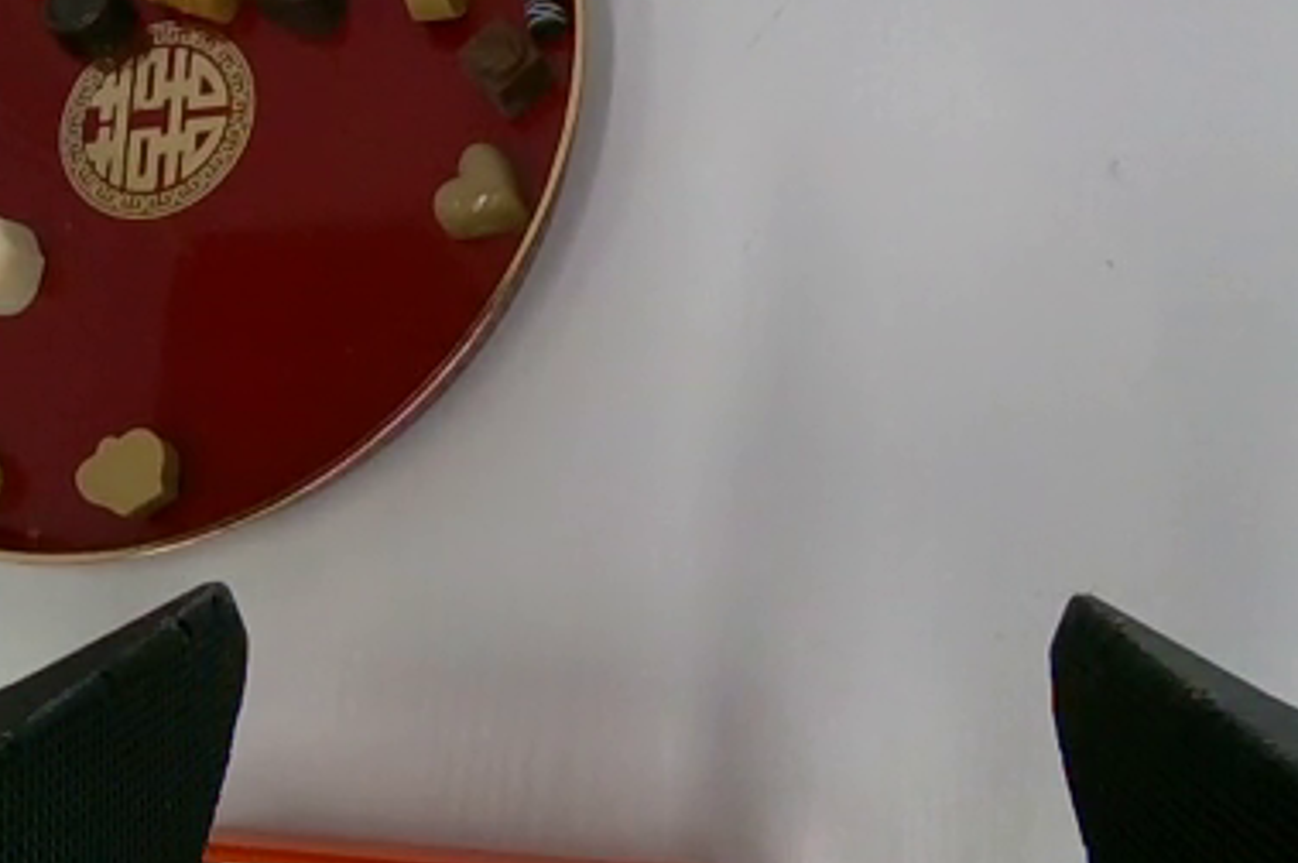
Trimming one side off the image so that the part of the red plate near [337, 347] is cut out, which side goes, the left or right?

left

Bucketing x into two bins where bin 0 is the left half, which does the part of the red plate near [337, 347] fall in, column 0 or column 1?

column 0

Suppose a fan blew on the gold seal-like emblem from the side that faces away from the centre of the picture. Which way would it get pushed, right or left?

right

